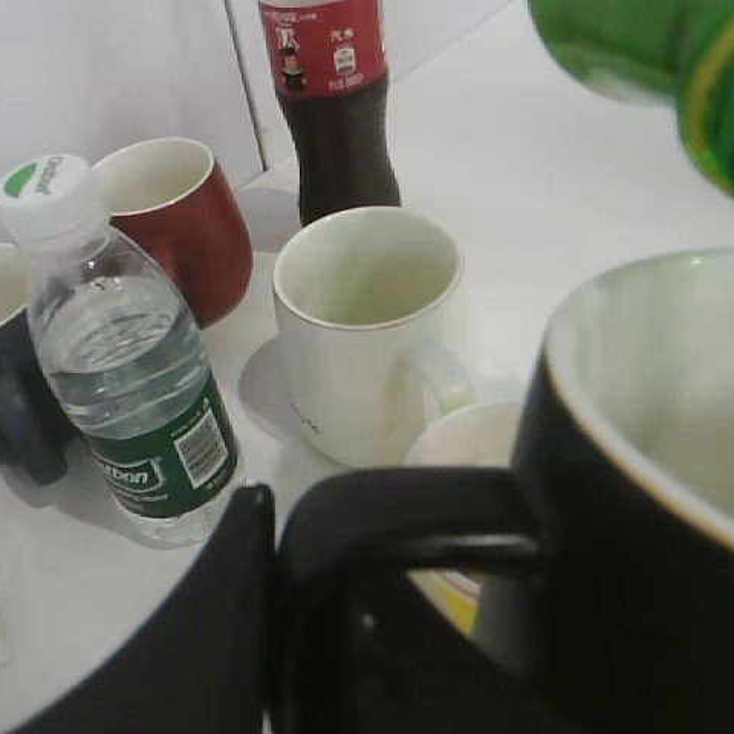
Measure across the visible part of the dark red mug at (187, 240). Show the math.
Physical span ≈ 10.9 cm
Endpoints: (142, 142), (223, 317)
Apparent span = √((223 − 142)² + (317 − 142)²) = 193 px
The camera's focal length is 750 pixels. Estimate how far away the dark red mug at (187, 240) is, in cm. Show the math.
Distance = focal length × physical span ÷ apparent span = 750 × 10.9 ÷ 193 = 42.4 cm
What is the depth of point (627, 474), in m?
0.07
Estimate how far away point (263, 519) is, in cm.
10.4
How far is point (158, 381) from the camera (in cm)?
26.8
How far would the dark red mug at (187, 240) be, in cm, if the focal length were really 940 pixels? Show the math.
Distance = focal length × physical span ÷ apparent span = 940 × 10.9 ÷ 193 = 53.1 cm
